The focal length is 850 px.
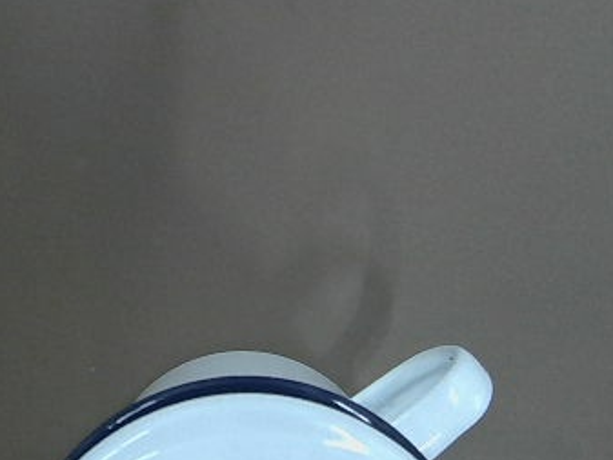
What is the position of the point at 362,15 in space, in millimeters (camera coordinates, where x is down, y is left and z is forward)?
(-74, -19, 298)

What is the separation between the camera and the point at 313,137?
0.297 m

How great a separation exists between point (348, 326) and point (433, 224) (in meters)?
0.046

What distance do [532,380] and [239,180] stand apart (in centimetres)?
12.2

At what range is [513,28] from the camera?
30.2 centimetres

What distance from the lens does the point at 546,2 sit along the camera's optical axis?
0.303 metres

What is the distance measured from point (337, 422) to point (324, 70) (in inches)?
6.28

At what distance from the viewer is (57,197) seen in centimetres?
29.0

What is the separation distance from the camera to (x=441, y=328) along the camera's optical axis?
0.984ft

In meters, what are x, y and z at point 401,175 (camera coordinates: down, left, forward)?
(-0.019, -0.032, 0.299)

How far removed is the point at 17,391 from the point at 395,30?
183 mm

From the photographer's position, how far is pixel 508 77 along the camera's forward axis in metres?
0.302

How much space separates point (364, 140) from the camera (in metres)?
0.298

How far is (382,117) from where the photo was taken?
29.9 centimetres

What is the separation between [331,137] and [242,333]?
7.5 centimetres

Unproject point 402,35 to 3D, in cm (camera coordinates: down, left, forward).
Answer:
(-6.7, -3.3, 29.9)

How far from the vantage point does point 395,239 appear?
0.981ft

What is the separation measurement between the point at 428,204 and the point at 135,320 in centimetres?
10.9
